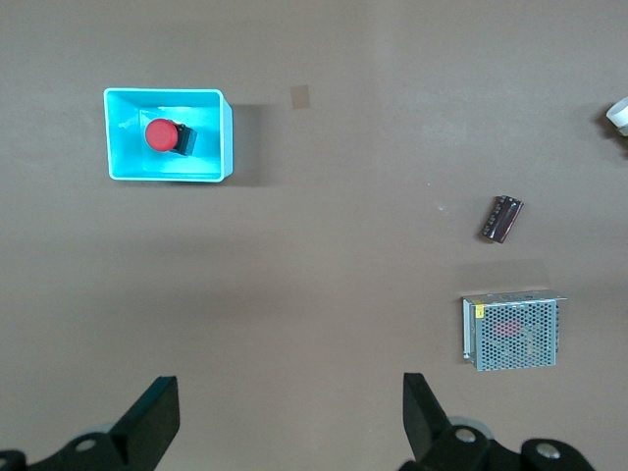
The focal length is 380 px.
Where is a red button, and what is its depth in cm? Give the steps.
Pixel: (162, 136)
Edges: (145, 135), (178, 135)
Apparent span = 178 - 145 = 33 px
Actual span ≈ 3.8 cm
Distance from the camera = focal length × actual span / apparent span = 380 × 3.8 / 33 = 43.8 cm
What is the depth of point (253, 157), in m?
0.527
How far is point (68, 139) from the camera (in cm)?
53.2
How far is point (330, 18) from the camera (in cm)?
49.3
